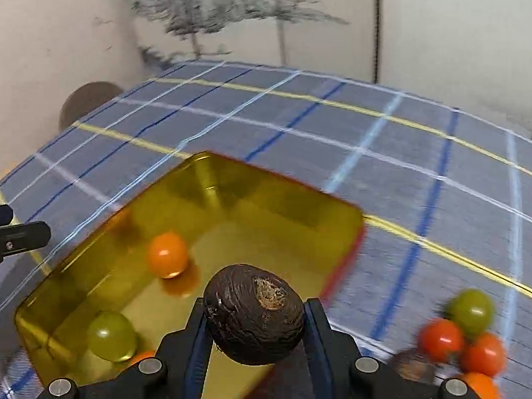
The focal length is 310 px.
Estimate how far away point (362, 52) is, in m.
0.753
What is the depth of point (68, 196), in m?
0.356
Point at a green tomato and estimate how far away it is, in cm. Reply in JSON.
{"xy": [471, 309], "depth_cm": 16.5}
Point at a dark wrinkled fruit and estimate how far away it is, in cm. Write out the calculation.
Position in the image: (255, 314)
Edge pixels: (207, 319), (303, 308)
Size in the image = √((303 - 207)² + (319 - 308)²) = 97 px
Physical size ≈ 3.4 cm
Distance = focal length × physical size / size in the image = 310 × 3.4 / 97 = 10.9 cm
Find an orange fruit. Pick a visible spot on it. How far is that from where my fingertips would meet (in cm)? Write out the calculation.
Where the fingertips would meet: at (259, 313), depth ≈ 12.9 cm
Orange fruit: at (169, 258), depth ≈ 23.2 cm
Ahead = object depth - fingertip depth = 23.2 - 12.9 = 10.3 cm
Right of the fingertips ≈ -6.9 cm
Down from the fingertips ≈ -1.3 cm
Total distance = √(ahead² + right² + down²) = √(10.3² + (-6.9)² + (-1.3)²) = 12.5 cm
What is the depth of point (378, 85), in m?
0.486
